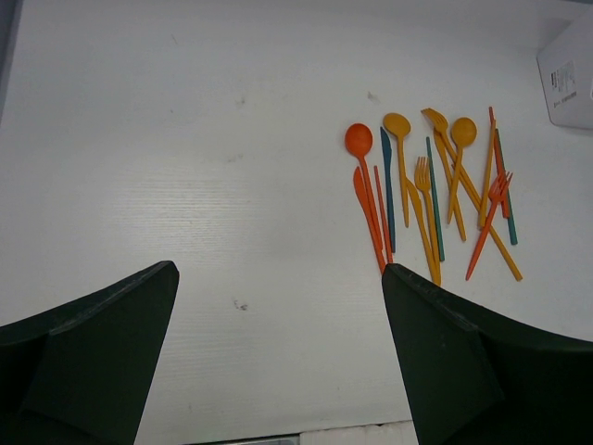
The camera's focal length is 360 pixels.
Input: How far is the point at (390, 102) from me, looking through this camera? No need to be exact.
Output: The depth is 54 cm.
Input: How far is the point at (459, 145) beyond the point at (43, 241) as seen from the camera? No need to be exact.
Output: 14 cm farther.
Input: How far is it from the point at (582, 198) over to the point at (367, 52)? No need to be exact.
Output: The distance is about 41 cm.
Input: Which sits closer to the camera, the point at (541, 99) or the point at (222, 25), in this frame?
Output: the point at (222, 25)
